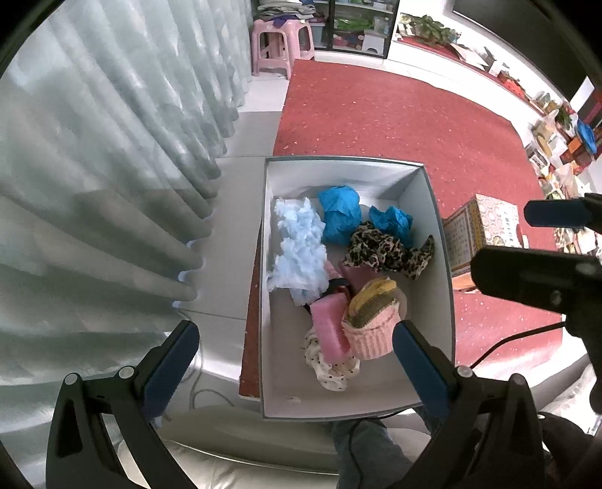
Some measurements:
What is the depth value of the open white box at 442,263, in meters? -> About 0.224 meters.
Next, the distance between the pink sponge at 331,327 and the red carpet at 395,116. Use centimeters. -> About 45.0 centimeters.
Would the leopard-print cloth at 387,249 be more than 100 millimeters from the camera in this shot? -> Yes.
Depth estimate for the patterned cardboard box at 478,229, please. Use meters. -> About 0.180 meters.
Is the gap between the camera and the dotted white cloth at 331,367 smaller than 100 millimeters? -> No.
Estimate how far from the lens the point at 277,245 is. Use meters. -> About 0.279 meters.
